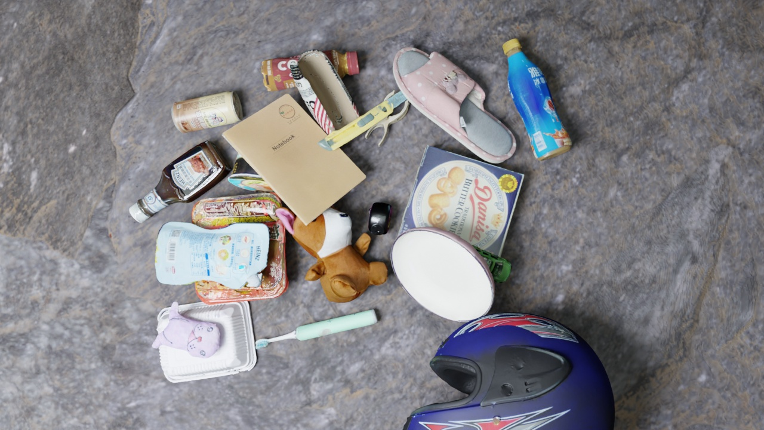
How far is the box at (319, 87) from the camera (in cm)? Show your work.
Opposite edges: (302, 53), (341, 127)
Actual size ≈ 14.8 cm
Size in pixels = √((341 − 302)² + (127 − 53)²) = 84 px
Focal length ≈ 550 px
Distance = focal length × actual size / size in pixels = 550 × 14.8 / 84 = 96.9 cm
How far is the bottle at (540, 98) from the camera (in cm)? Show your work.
Opposite edges: (509, 39), (555, 155)
Actual size ≈ 22.1 cm
Size in pixels = √((555 − 509)² + (155 − 39)²) = 125 px
Distance = focal length × actual size / size in pixels = 550 × 22.1 / 125 = 97.2 cm
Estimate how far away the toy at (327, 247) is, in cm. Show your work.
Opposite edges: (286, 208), (339, 303)
Actual size ≈ 18.7 cm
Size in pixels = √((339 − 286)² + (303 − 208)²) = 109 px
Distance = focal length × actual size / size in pixels = 550 × 18.7 / 109 = 94.4 cm
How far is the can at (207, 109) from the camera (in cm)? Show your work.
Opposite edges: (172, 119), (241, 105)
Actual size ≈ 12.9 cm
Size in pixels = √((241 − 172)² + (119 − 105)²) = 70 px
Distance = focal length × actual size / size in pixels = 550 × 12.9 / 70 = 101.4 cm
